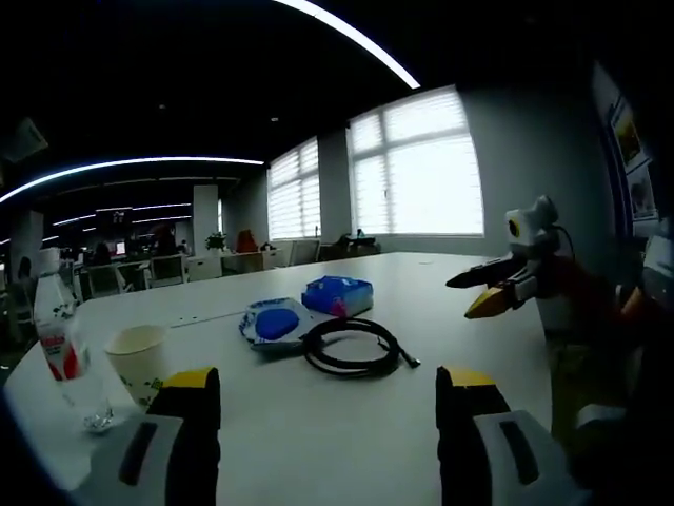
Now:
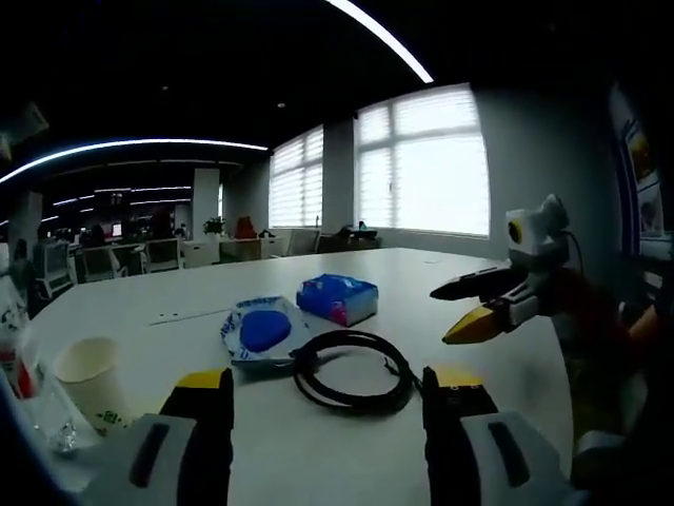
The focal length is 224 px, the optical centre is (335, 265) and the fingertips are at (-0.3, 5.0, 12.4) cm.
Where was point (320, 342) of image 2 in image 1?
[324, 327]
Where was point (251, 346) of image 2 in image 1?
[266, 336]
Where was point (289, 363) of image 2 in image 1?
[299, 344]
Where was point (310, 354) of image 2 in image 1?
[316, 337]
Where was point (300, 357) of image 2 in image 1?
[308, 340]
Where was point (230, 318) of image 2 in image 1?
[245, 317]
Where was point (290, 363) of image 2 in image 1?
[300, 344]
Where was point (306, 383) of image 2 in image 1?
[315, 357]
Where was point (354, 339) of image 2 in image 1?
[352, 325]
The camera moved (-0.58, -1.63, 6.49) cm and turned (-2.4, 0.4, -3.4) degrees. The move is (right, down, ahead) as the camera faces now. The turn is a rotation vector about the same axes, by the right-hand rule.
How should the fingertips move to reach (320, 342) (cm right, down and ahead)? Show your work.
In image 1: (324, 327)
Lens distortion: small
With the camera's turn undone = (324, 327) rotated by (2.4, -0.4, 3.4) degrees = (319, 316)
Parallax in y = 316 - 342 = -26 px
Pixels from centre = 316 - 265 = 51 px
Depth = (focal length * move down - pixels from centre * move ahead) / parallax = (224 * (-1.63) - 51 * 6.49) / (-26) = (-365.12 - 330.99) / (-26) = -696.11 / (-26) = 26.8 cm
Right of the camera: about -1.9 cm
Down from the camera: about 9.6 cm
Offset = (right, down, depth) - fingertips = (-1.9, 9.6, 26.8) - (-0.3, 5.0, 12.4) = (-1.6, 4.6, 14.4) cm
Between the fingers? no
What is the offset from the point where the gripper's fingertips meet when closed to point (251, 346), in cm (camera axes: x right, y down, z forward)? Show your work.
In image 1: (266, 336)
Lens distortion: too large to triangulate
Estimated depth: about 25.0 cm
Right of the camera: about -10.5 cm
Down from the camera: about 10.0 cm
Offset = (right, down, depth) - fingertips = (-10.5, 10.0, 25.0) - (-0.3, 5.0, 12.4) = (-10.2, 5.0, 12.6) cm
Between the fingers? no
